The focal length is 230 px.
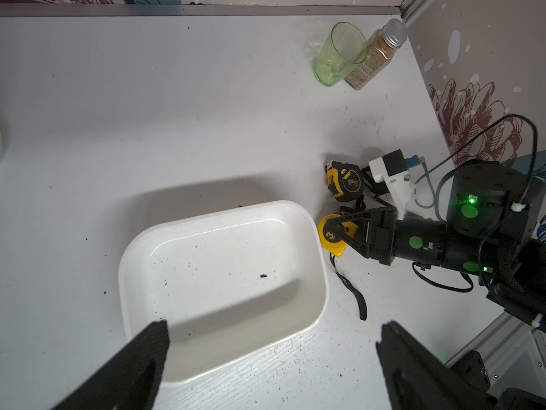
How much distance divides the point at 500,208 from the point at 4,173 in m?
0.56

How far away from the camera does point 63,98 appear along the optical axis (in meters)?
0.31

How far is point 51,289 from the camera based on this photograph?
0.28 meters

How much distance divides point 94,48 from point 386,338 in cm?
46.9

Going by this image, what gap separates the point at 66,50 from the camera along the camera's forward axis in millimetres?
321

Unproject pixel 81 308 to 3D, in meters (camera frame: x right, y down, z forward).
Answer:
(-0.234, 0.118, 0.285)

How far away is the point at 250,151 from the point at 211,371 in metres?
0.29

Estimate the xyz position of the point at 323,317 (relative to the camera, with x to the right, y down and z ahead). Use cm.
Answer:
(8.4, 17.4, 38.3)

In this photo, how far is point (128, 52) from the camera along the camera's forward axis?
34.6 centimetres

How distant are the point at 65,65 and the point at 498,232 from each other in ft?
1.86

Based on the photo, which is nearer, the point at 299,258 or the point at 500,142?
the point at 299,258

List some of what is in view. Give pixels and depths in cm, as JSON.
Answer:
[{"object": "white storage box", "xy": [322, 283], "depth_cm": 32.6}, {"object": "yellow tape measure", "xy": [332, 236], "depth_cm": 37.3}]

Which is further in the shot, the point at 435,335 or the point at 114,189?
the point at 435,335

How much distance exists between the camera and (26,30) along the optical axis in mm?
309

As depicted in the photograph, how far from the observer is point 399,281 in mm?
443

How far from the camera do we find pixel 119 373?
0.07 meters

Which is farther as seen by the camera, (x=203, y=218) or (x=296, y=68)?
(x=296, y=68)

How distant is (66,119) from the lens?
0.31m
